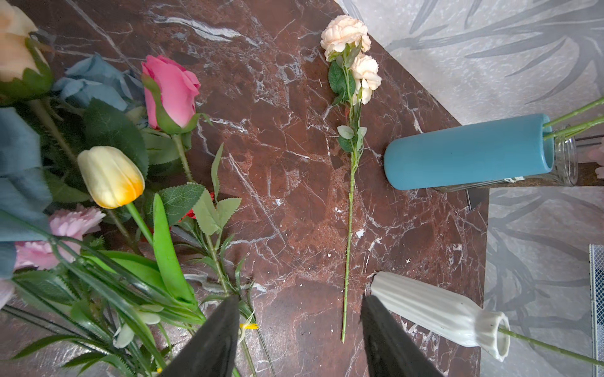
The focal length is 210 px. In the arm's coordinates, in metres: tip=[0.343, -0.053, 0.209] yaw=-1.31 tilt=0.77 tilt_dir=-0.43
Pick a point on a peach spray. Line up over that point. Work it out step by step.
Peach spray: at (351, 196)
Going straight down, the gripper lands at: (216, 245)
Offset right in the picture ≈ 0.220 m
Offset up in the picture ≈ 0.063 m
Picture right, in the arm's axes = (cos(yaw), sin(yaw)) = (cos(-1.31), sin(-1.31)) = (0.258, -0.966)
Picture up, in the arm's axes = (-sin(yaw), cos(yaw)) = (0.966, 0.258)
Move = offset right × picture right + offset up × picture up = 0.220 × (0.258, -0.966) + 0.063 × (0.966, 0.258) = (0.118, -0.196) m
Target = tip + move = (0.343, -0.053) + (0.118, -0.196) = (0.461, -0.249) m
Distance to move = √(0.118² + (-0.196)²) = 0.229 m
Already lined up (within 0.02 m)? 0.229 ≥ 0.02, so no
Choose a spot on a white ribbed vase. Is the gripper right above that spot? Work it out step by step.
White ribbed vase: at (438, 313)
Going straight down, the gripper lands at: (216, 245)
Offset right in the picture ≈ 0.274 m
Offset up in the picture ≈ -0.094 m
Picture right, in the arm's axes = (cos(yaw), sin(yaw)) = (cos(-1.31), sin(-1.31)) = (0.258, -0.966)
Picture up, in the arm's axes = (-sin(yaw), cos(yaw)) = (0.966, 0.258)
Move = offset right × picture right + offset up × picture up = 0.274 × (0.258, -0.966) + (-0.094) × (0.966, 0.258) = (-0.020, -0.289) m
Target = tip + move = (0.343, -0.053) + (-0.020, -0.289) = (0.323, -0.342) m
Distance to move = √((-0.020)² + (-0.289)²) = 0.290 m
Lined up (within 0.02 m)? 0.290 ≥ 0.02, so no
